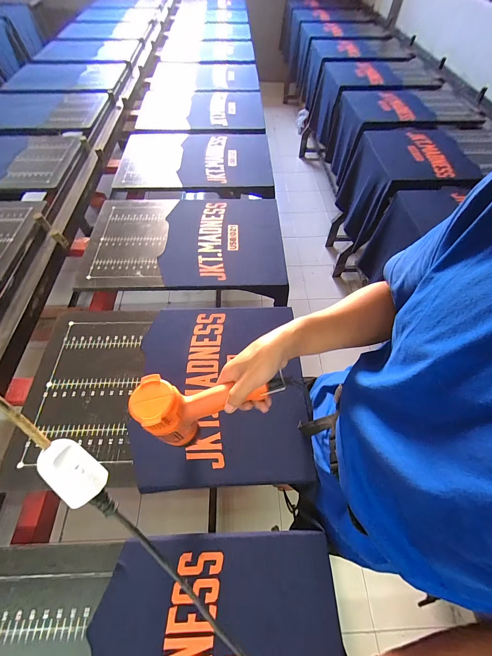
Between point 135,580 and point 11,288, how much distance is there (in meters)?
0.783

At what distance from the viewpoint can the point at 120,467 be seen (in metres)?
0.526

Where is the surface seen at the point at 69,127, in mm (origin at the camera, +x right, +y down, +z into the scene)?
(-898, -1021, 1405)

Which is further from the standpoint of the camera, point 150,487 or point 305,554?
point 150,487

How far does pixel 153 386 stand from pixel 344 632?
4.472ft

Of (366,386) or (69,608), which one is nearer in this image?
(366,386)

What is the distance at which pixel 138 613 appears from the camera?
43.0 cm

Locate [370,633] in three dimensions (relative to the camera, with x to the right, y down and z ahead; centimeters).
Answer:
(47.2, 116.1, 104.5)

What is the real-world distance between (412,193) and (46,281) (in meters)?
1.277

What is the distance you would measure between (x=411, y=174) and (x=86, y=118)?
1509mm

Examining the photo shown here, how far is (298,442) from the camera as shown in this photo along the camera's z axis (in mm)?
560

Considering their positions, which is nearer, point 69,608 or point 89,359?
point 69,608

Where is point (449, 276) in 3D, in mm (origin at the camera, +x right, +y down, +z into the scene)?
(194, -50, 263)

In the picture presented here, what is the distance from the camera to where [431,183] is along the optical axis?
1.089m

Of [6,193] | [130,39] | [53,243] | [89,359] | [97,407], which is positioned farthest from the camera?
[130,39]

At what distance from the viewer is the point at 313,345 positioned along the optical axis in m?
0.411

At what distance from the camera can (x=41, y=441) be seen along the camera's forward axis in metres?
0.272

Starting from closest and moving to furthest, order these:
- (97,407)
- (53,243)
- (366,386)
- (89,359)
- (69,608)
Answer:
(366,386) < (69,608) < (97,407) < (89,359) < (53,243)

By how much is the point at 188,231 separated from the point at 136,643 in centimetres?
93.3

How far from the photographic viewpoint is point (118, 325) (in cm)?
70.0

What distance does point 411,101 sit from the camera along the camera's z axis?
151.2 cm

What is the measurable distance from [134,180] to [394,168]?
3.536 feet

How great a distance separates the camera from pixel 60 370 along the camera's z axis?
617 mm
